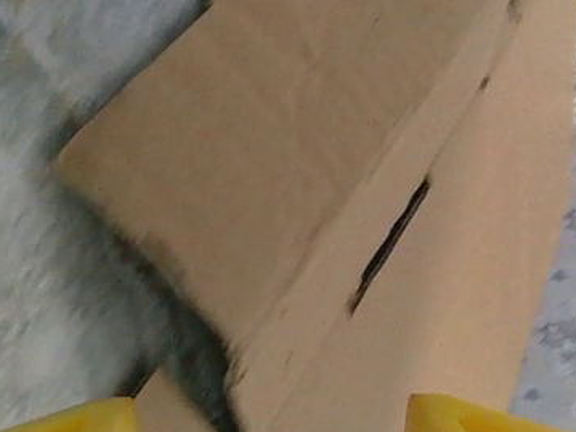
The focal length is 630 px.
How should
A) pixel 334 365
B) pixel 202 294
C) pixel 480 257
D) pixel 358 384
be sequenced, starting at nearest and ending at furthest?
pixel 202 294 → pixel 334 365 → pixel 358 384 → pixel 480 257

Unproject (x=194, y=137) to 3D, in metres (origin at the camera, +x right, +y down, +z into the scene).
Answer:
(-0.017, -0.014, 0.115)

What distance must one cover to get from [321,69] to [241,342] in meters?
0.061

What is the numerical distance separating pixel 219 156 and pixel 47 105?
0.032 meters

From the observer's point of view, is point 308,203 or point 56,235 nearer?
point 56,235

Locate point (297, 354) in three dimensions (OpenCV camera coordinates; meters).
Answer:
(0.002, 0.034, 0.156)

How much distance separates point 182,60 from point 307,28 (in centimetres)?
3.4

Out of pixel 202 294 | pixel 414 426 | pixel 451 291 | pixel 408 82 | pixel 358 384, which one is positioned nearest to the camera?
pixel 414 426

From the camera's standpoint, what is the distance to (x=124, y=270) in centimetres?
12.1

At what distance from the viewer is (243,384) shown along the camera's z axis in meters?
0.125

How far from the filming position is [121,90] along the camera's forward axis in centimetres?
10.9

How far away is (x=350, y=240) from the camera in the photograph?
0.499ft

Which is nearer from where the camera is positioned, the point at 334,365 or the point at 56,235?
the point at 56,235

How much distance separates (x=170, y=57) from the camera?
0.115m

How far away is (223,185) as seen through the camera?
4.58 inches

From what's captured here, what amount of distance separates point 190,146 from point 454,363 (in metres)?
0.231

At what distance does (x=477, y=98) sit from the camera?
0.787ft

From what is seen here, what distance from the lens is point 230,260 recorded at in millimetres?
114

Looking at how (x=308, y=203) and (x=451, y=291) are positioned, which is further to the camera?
(x=451, y=291)

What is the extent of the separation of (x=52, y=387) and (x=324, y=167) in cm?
6.7

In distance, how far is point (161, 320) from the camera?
0.133 m

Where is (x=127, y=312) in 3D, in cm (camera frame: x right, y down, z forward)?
(-3.2, 1.9, 12.3)
